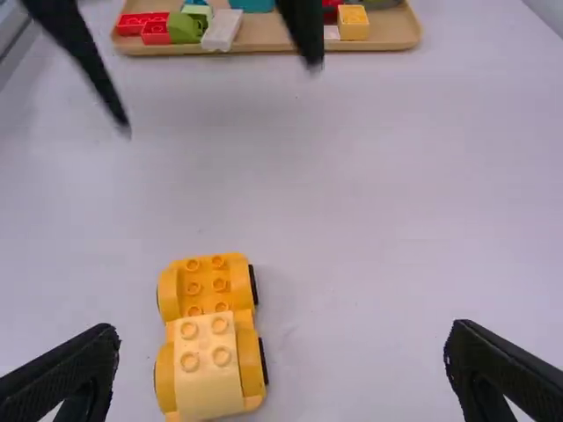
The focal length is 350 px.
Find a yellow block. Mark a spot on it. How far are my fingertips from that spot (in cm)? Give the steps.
Where the fingertips would meet: pixel (285, 341), depth ~ 9.5 cm
Yellow block: pixel (354, 23), depth ~ 39.9 cm
Ahead = object depth - fingertip depth = 39.9 - 9.5 = 30.4 cm
Right of the fingertips ~ 8.3 cm
Down from the fingertips ~ -25.9 cm
Distance = sqrt(ahead**2 + right**2 + down**2) = sqrt(30.4**2 + 8.3**2 + (-25.9)**2) = 40.8 cm
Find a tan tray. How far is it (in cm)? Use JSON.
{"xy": [396, 36], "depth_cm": 42.6}
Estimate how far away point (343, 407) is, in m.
0.19
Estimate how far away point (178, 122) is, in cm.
33.8
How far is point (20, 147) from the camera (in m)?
0.32
